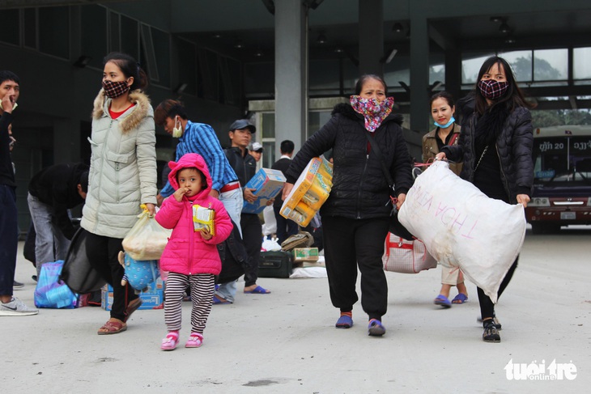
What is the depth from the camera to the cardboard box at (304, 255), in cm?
1217.2
